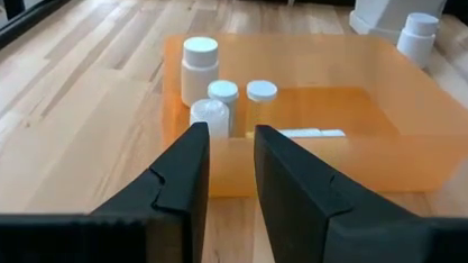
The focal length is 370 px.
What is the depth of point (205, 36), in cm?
41.2
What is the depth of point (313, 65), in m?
0.442
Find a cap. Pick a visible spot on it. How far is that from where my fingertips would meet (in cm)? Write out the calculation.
Where the fingertips would meet: at (236, 144), depth ≈ 11.0 cm
Cap: at (260, 88), depth ≈ 32.7 cm
Ahead = object depth - fingertip depth = 32.7 - 11.0 = 21.7 cm
Right of the fingertips ≈ 4.2 cm
Down from the fingertips ≈ -1.3 cm
Straight-line distance = √(ahead² + right² + down²) = √(21.7² + 4.2² + (-1.3)²) = 22.1 cm
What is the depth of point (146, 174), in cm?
7.2
